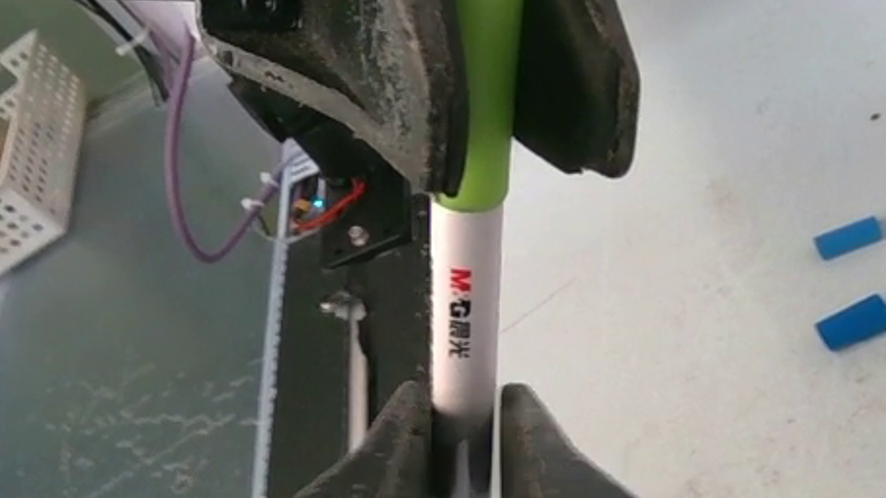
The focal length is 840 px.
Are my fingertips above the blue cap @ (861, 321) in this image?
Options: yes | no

no

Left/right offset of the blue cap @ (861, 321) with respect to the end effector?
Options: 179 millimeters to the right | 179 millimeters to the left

179 millimeters to the right

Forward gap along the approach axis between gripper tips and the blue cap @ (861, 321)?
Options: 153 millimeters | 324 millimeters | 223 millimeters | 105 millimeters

153 millimeters

